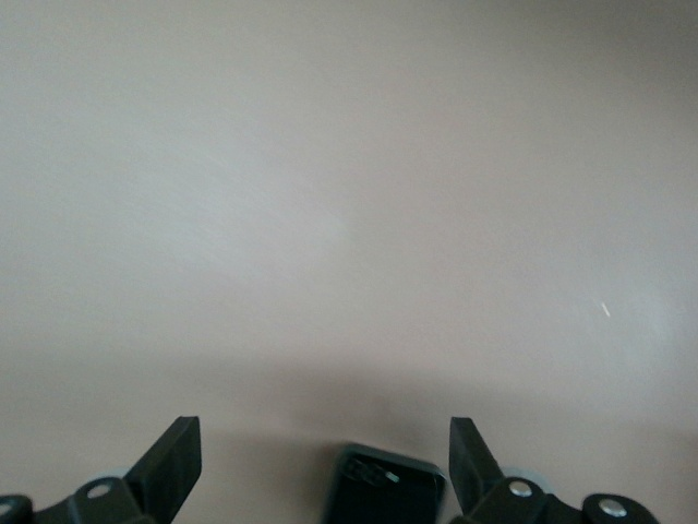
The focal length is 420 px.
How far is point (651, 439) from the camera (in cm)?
29.6
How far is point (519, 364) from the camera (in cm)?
28.8
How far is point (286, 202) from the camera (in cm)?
27.8
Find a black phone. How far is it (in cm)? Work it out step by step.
Pixel: (378, 486)
Endpoints: (332, 481), (439, 507)
Apparent size = sqrt((439 - 332)^2 + (507 - 481)^2) = 110 px
True size: about 6.8 cm
Depth = focal length * true size / apparent size = 420 * 6.8 / 110 = 26.0 cm
